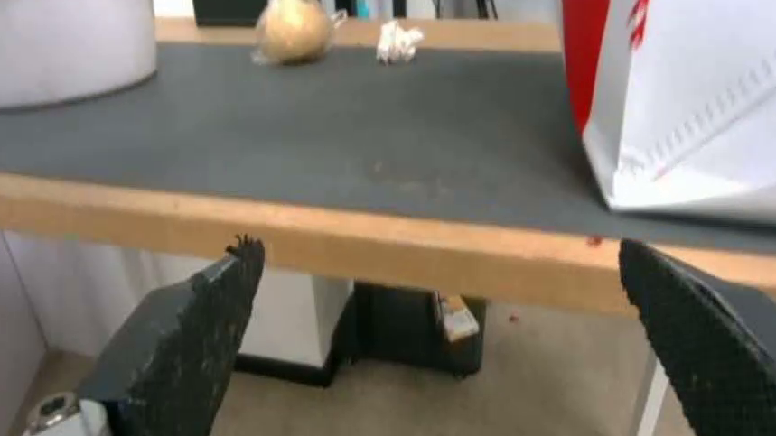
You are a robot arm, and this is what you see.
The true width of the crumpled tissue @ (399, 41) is 48 millimetres.
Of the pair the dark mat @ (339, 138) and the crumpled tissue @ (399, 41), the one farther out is the crumpled tissue.
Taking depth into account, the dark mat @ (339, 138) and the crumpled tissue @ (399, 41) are 222 millimetres apart.
